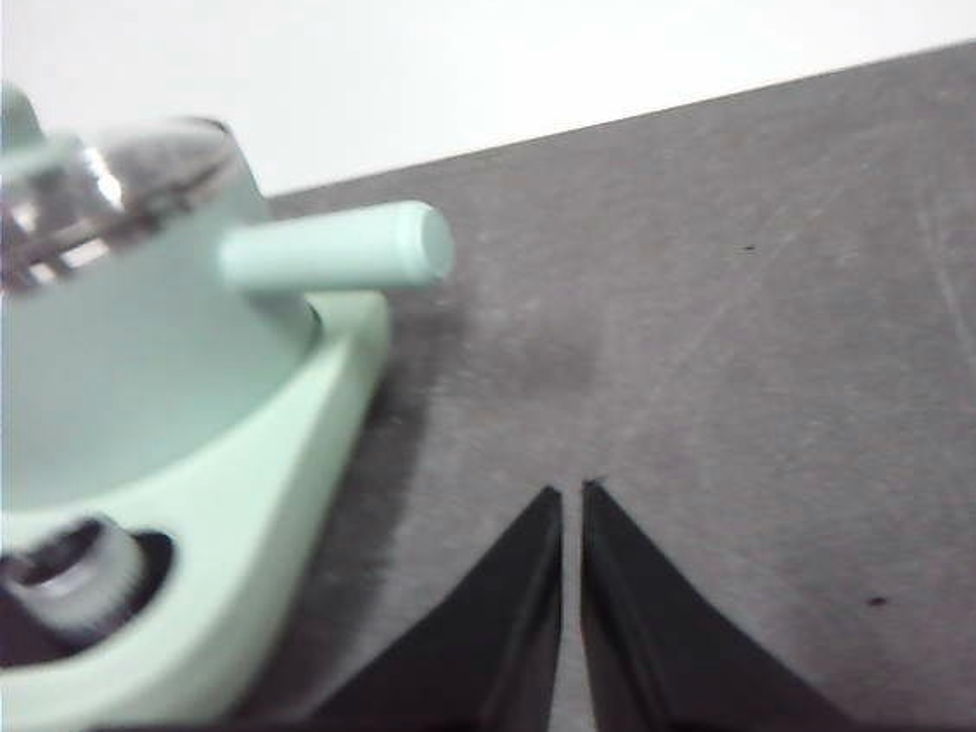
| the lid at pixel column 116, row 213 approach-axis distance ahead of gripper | 6.3 in |
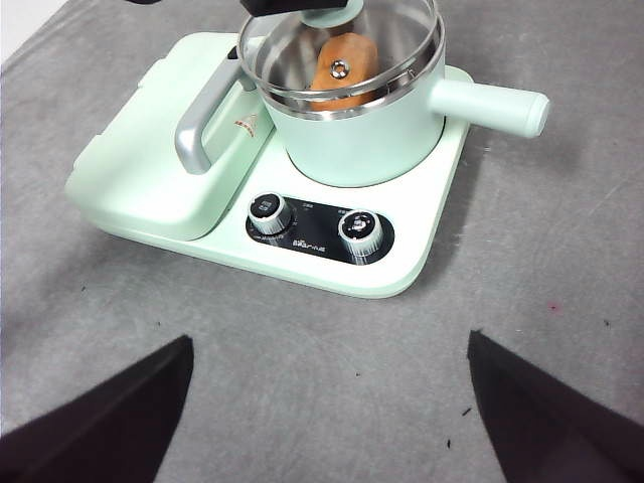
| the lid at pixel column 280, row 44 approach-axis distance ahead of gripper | 12.4 in |
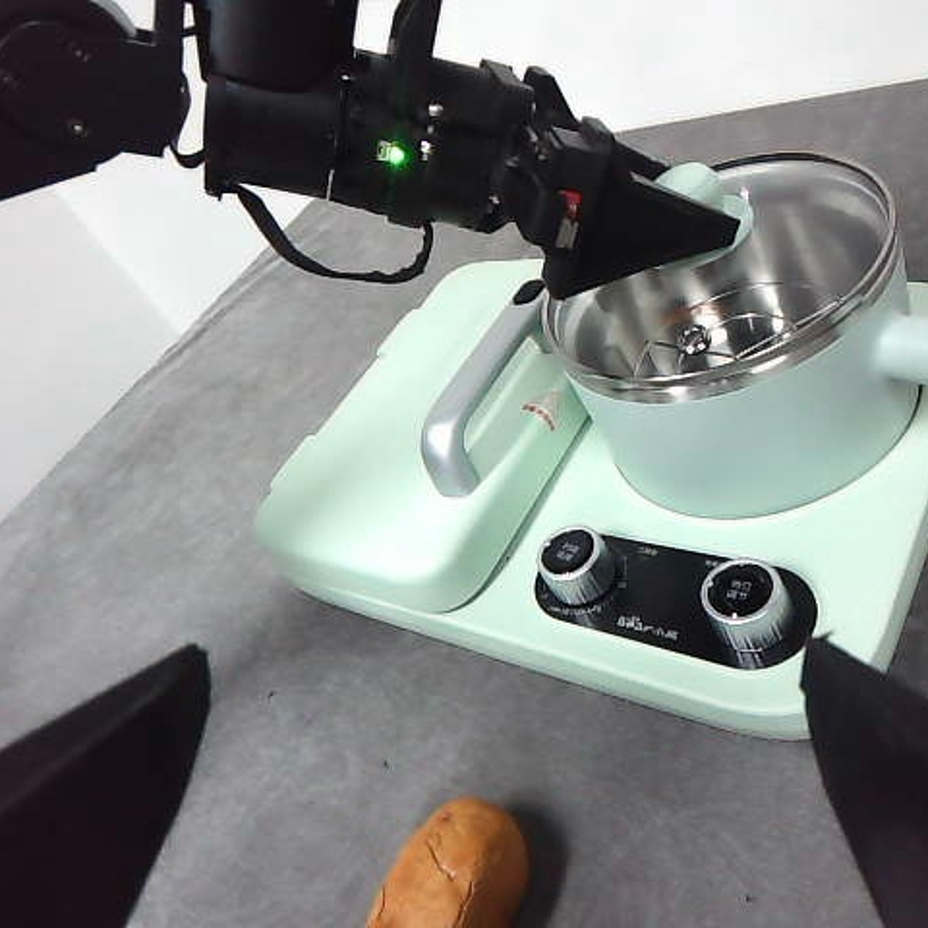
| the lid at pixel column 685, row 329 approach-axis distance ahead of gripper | 12.4 in |
